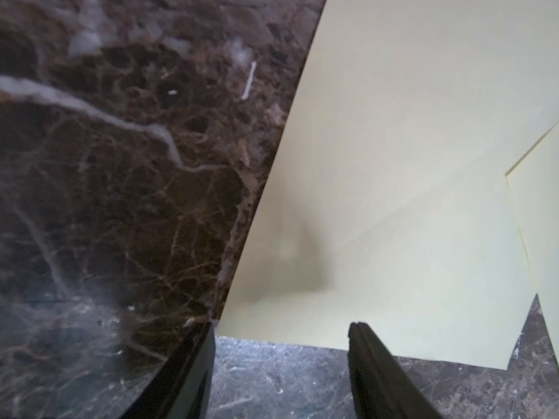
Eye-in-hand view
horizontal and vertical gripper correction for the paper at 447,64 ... right 7.3 cm, up 8.3 cm
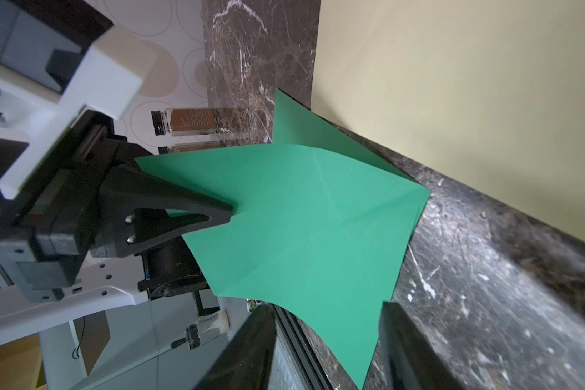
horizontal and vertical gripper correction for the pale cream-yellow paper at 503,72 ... right 6.9 cm, up 8.1 cm
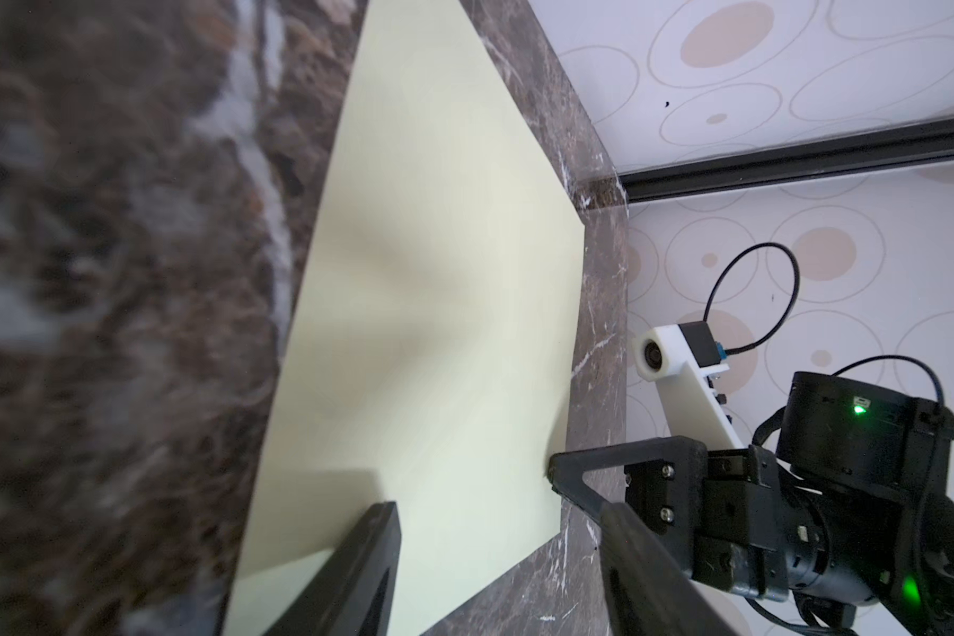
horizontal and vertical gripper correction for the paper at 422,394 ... left 2.4 cm, up 1.7 cm
